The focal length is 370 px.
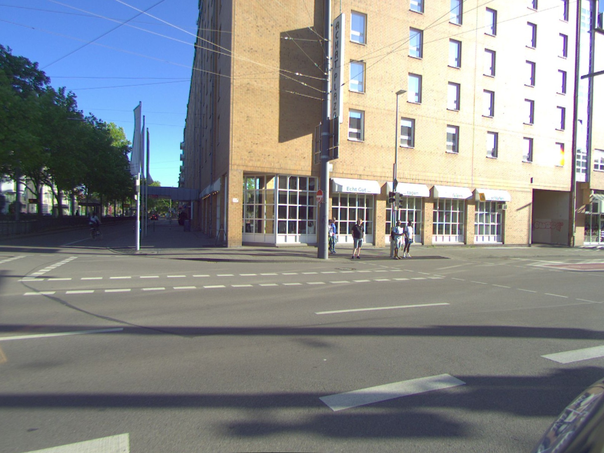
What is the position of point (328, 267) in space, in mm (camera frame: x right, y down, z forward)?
(926, 1393, 13448)

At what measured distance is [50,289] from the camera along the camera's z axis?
741cm

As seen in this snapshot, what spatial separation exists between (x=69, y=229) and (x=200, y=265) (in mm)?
27880

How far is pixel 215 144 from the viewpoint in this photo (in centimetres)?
2506

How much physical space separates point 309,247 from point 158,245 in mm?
8114

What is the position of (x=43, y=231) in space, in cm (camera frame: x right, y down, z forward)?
(-2010, 39, 2790)

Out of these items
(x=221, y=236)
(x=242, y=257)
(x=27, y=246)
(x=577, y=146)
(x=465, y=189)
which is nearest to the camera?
(x=242, y=257)

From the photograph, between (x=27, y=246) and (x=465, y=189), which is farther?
(x=465, y=189)

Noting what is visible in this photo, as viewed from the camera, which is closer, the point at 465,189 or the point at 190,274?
the point at 190,274

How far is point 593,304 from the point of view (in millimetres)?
7920

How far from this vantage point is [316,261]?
51.0 feet

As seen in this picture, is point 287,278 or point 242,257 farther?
point 242,257

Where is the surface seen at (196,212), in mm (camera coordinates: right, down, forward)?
(-12444, -1610, 43409)

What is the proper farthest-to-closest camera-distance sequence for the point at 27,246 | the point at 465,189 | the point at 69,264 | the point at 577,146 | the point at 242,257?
the point at 577,146 > the point at 465,189 > the point at 27,246 > the point at 242,257 > the point at 69,264

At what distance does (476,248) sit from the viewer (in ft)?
77.1

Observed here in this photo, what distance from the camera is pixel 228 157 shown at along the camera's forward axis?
1893 centimetres

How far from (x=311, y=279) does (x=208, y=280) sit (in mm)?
2769

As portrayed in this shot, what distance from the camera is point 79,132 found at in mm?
32756

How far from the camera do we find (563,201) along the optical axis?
32562 millimetres

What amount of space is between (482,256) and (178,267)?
15798 mm

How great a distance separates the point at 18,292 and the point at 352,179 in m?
17.6

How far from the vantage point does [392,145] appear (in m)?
23.2

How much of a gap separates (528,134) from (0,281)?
32.7 meters
